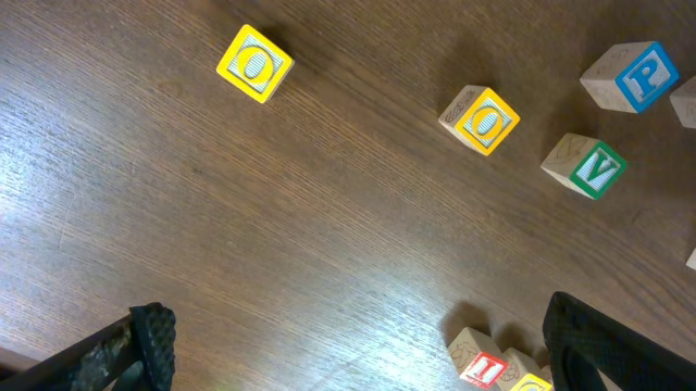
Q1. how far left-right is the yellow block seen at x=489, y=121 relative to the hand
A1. Right by 8.6 cm.

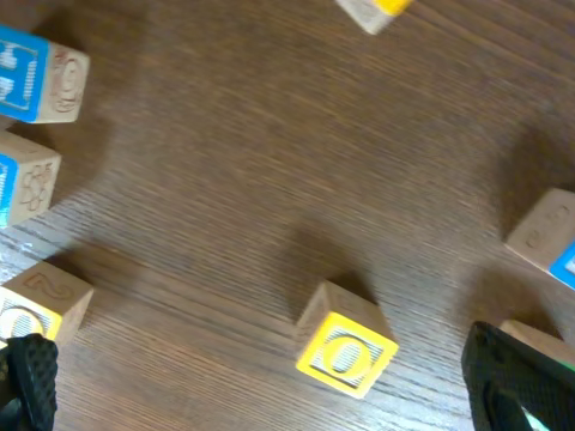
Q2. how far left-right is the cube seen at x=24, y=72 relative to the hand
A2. Left by 8.0 cm.

